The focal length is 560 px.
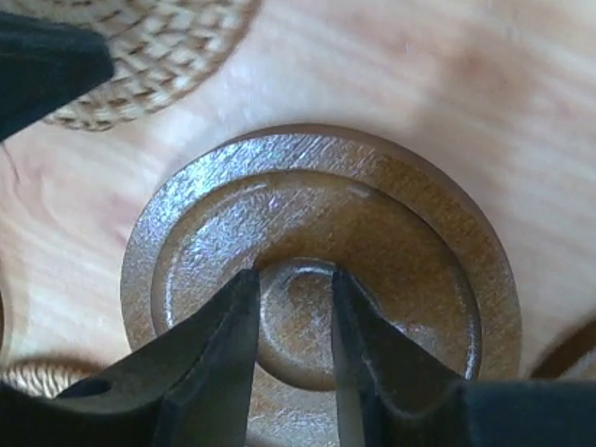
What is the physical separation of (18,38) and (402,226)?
9.1 centimetres

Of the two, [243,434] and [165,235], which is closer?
[243,434]

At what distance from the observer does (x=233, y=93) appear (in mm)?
143

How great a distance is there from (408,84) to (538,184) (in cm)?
3.9

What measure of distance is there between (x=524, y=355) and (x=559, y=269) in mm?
26

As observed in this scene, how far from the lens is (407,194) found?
0.135 m

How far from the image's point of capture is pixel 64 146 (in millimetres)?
164

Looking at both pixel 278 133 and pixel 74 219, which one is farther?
pixel 74 219

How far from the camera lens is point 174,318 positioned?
166 mm

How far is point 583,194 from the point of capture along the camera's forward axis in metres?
0.130

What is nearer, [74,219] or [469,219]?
[469,219]

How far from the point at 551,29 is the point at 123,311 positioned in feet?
0.450

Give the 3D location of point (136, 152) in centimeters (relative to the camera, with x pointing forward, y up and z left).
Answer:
(15.8, 2.0, 4.5)

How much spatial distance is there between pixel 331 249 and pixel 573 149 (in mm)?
63

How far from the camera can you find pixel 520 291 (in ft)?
0.468

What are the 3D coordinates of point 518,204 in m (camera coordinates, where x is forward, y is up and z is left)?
(0.135, 0.005, -0.054)

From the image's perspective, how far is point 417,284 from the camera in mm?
142

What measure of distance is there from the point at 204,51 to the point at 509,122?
0.075 metres

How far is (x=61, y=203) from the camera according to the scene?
17.2cm

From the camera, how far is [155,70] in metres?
0.144

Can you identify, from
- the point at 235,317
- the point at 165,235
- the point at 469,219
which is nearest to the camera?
the point at 235,317

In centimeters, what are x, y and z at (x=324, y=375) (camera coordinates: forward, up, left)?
(16.0, -4.3, -0.8)

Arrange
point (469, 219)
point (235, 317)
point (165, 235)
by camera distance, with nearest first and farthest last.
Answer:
point (235, 317)
point (469, 219)
point (165, 235)
